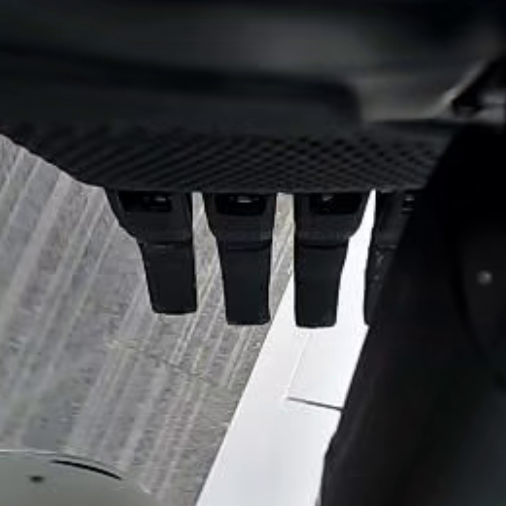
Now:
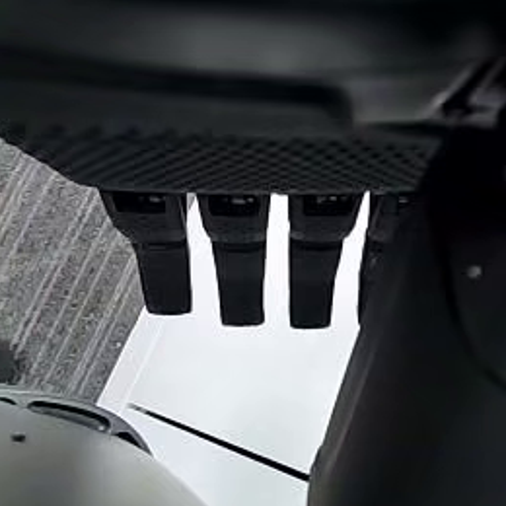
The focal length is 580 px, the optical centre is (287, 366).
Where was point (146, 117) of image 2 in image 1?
on the gripper
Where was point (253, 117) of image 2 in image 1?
on the gripper
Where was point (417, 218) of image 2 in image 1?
on the gripper
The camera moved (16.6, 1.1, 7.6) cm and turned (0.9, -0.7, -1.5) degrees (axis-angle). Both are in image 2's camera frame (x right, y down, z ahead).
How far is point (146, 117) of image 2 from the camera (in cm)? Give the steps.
Same point in image 1: it moves with the camera, so can't triangulate
Depth by eye ≈ 6.2 cm
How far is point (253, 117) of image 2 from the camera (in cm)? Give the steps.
Same point in image 1: it moves with the camera, so can't triangulate
Depth by eye ≈ 5.9 cm
